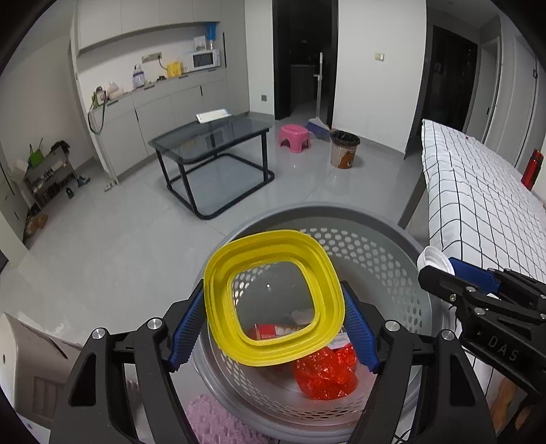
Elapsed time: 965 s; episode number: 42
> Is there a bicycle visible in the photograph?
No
> Tell me the distance between the camera and the surface at [127, 77]. Report lengths in centimeters. Roughly is fine. Spell it out.
one hundred thirty-one centimetres
> Estimate the true distance between the surface at [357, 250] and the yellow lid located at [273, 302]. Report lengths in centimeters. Roughly is fine. Spell it out.
fifteen centimetres
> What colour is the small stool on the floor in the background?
Pink
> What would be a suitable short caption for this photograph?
Yellow ring above a perforated round container
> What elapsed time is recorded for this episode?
The recorded elapsed time is 965 s.
